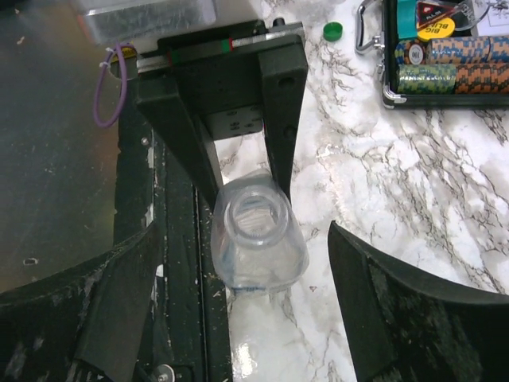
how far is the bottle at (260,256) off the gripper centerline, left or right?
Right: 0.8 cm
